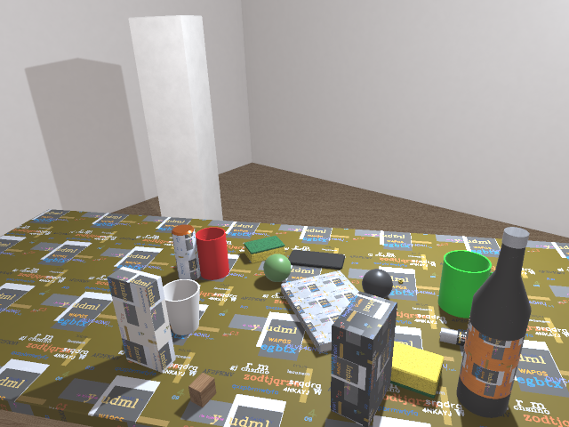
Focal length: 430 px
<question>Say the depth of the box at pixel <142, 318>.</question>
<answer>0.725 m</answer>
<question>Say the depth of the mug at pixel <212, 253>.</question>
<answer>1.008 m</answer>
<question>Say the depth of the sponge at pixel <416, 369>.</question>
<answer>0.702 m</answer>
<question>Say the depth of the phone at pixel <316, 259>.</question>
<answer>1.094 m</answer>
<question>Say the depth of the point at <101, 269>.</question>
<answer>1.098 m</answer>
